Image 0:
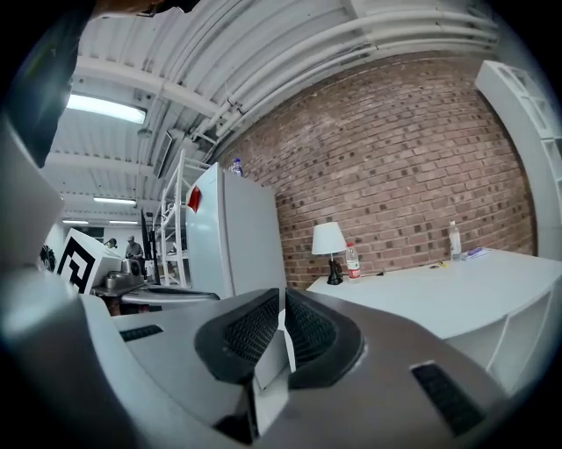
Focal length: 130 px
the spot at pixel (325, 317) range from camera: 6 cm
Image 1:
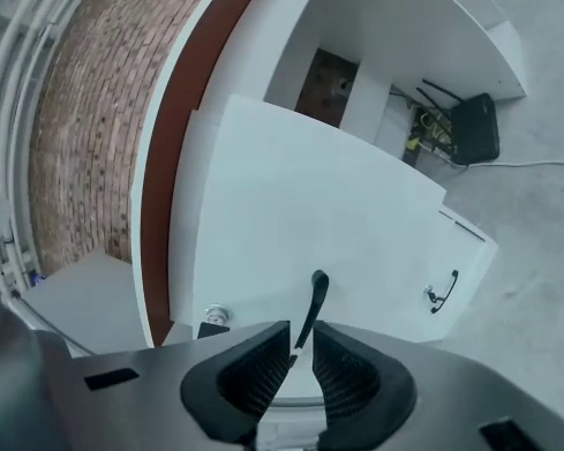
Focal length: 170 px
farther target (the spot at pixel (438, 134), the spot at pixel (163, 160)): the spot at pixel (438, 134)
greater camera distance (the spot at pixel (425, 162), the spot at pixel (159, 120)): the spot at pixel (425, 162)
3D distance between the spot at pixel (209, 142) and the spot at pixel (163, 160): 6 cm
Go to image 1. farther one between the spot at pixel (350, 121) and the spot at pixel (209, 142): the spot at pixel (350, 121)
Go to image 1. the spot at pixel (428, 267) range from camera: 26 cm
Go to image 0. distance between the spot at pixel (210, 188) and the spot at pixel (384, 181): 106 cm
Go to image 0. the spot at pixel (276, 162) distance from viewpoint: 120 cm
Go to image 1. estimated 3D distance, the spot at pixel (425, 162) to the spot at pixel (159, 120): 89 cm
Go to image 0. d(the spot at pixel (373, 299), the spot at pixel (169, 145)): 262 cm
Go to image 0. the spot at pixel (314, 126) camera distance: 98 cm
